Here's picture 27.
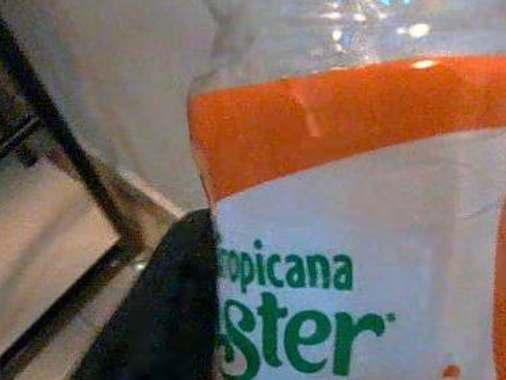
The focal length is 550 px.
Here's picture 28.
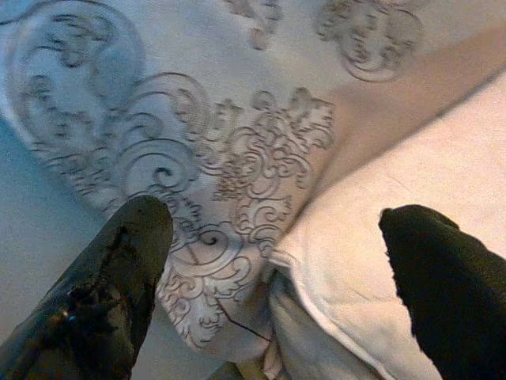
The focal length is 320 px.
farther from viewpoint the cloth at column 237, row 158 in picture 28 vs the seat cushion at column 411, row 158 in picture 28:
The seat cushion.
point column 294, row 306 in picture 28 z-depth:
11 in.
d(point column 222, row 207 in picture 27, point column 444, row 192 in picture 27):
1 in.
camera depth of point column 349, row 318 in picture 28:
9 in.
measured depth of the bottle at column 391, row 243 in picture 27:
2 in.
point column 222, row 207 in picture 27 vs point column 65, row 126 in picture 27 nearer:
Point column 222, row 207 in picture 27.
